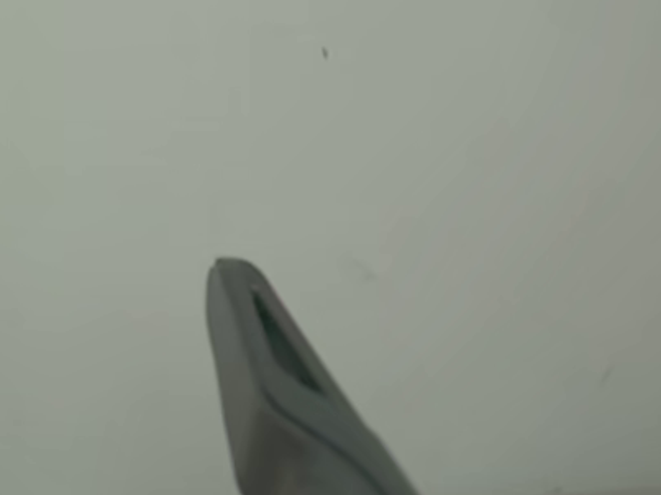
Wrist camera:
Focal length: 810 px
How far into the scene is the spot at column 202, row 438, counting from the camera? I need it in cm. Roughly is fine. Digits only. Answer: 64
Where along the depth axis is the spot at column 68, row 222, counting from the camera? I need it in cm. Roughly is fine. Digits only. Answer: 59
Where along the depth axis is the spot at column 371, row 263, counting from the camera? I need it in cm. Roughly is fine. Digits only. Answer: 61
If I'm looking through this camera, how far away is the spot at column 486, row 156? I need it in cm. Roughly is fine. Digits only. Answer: 60
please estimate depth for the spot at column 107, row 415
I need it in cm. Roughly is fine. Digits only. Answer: 63
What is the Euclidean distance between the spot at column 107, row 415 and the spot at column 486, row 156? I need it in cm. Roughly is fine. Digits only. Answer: 34
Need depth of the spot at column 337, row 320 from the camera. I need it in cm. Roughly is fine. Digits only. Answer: 62
